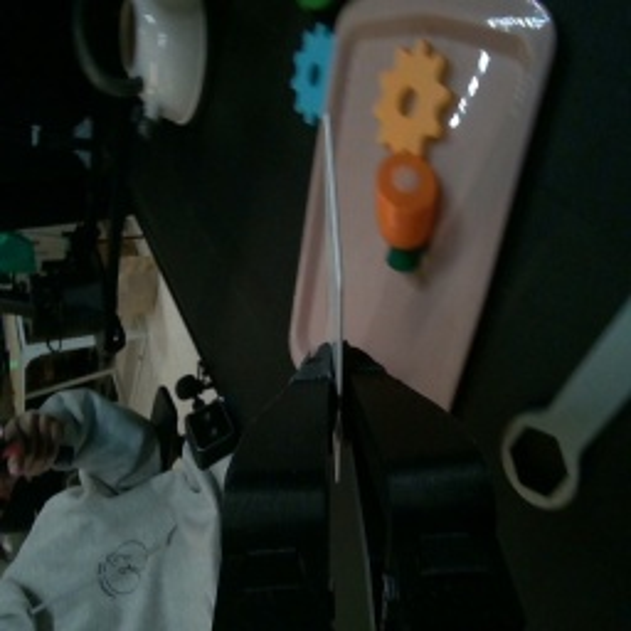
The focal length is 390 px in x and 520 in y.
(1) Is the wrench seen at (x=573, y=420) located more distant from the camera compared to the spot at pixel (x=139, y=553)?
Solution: No
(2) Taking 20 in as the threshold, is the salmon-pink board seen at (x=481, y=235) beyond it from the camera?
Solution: No
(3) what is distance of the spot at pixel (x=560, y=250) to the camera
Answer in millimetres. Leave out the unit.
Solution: 178
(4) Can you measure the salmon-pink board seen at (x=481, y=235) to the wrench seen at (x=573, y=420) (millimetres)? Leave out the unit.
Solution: 78
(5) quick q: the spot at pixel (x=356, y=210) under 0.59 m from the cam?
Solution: Yes
